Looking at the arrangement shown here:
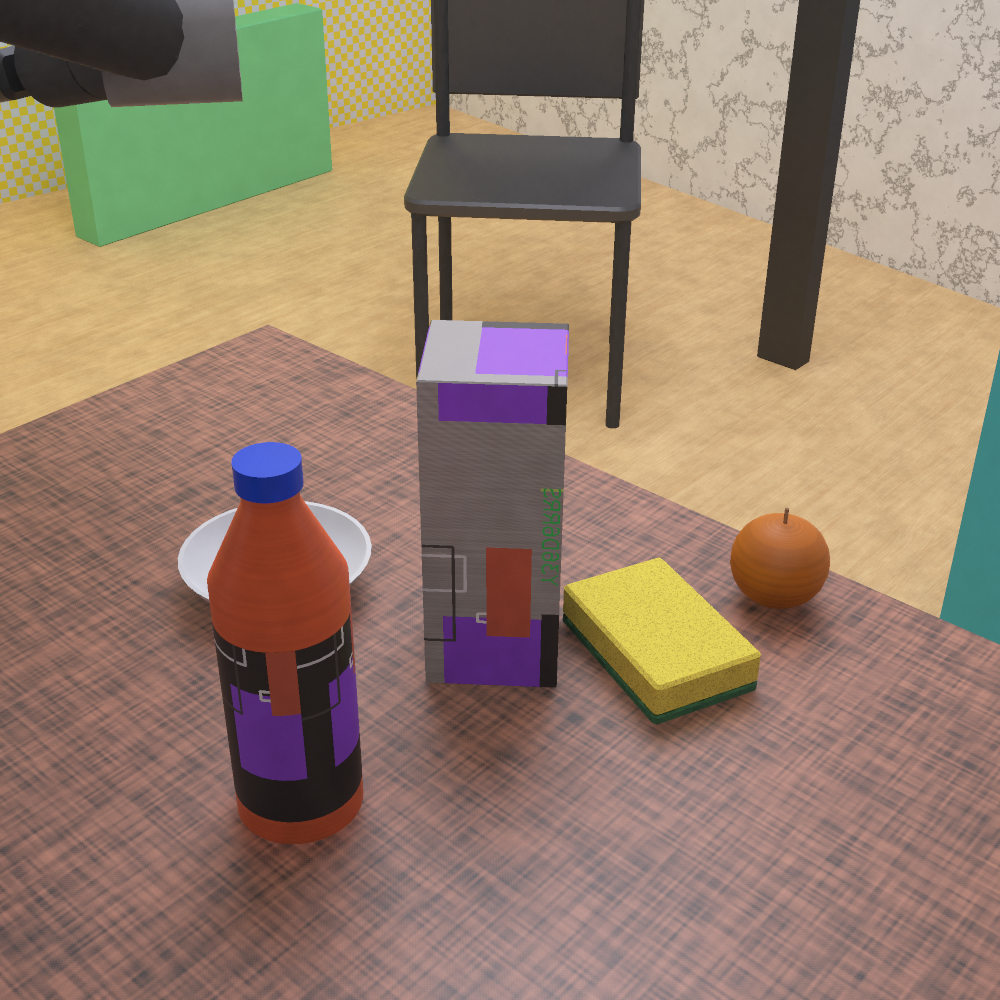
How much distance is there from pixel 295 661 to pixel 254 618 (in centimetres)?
2.9

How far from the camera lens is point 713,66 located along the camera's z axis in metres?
3.630

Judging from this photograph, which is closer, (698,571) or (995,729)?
(995,729)

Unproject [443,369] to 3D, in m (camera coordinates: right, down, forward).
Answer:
(-0.028, -0.065, 0.676)

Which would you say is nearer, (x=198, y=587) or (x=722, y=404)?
(x=198, y=587)

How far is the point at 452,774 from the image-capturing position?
0.707 metres

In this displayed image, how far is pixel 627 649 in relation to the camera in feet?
2.468

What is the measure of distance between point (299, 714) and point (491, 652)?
0.159 meters

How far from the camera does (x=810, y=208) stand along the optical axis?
2739 millimetres

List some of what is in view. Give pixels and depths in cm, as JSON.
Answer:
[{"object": "box", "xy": [492, 499], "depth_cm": 70.0}]

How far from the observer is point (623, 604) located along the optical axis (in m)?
0.788

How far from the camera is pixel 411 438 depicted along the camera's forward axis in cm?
100.5

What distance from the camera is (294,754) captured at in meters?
0.634

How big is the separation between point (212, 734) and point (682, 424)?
2.077 meters

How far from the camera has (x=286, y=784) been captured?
2.113 feet

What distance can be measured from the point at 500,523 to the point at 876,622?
0.260 meters

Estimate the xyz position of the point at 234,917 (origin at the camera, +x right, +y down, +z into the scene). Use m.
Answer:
(-0.123, 0.193, 0.627)

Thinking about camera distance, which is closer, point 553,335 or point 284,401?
point 553,335
